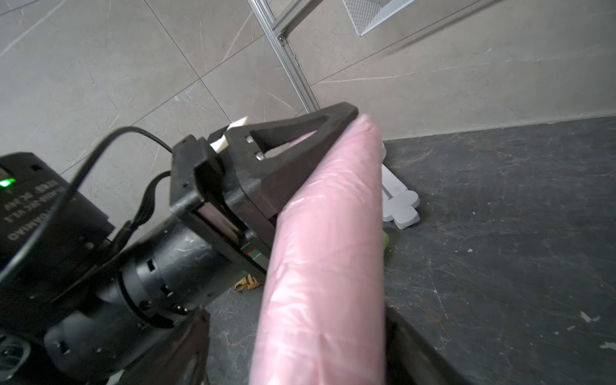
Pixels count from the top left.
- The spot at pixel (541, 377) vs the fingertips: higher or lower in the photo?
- lower
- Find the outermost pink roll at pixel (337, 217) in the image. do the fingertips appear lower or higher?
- lower
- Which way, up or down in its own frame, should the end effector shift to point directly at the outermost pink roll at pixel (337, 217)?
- up
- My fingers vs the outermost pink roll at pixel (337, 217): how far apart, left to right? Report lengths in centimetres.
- right 1.6 centimetres
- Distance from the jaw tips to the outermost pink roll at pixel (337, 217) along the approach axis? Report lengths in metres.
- 0.011 metres
